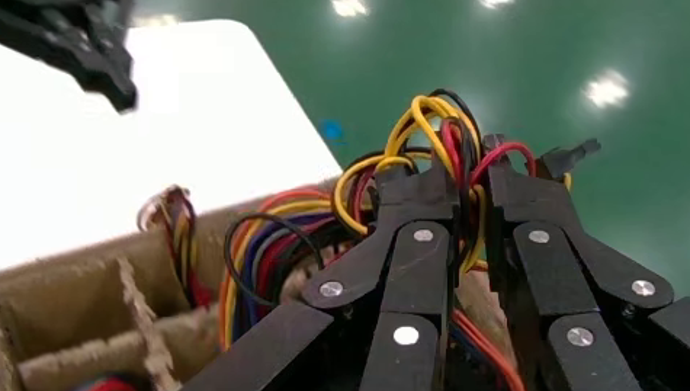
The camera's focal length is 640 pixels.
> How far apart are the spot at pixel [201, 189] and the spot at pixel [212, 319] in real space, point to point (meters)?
0.45 metres.
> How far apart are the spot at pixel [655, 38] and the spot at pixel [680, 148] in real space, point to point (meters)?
0.87 metres.
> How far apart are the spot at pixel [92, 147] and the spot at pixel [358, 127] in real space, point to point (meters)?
1.35 metres.
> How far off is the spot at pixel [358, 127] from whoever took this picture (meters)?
2.29 metres.
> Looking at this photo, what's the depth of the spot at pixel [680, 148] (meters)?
2.39 metres.
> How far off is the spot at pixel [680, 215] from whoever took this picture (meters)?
2.13 metres.
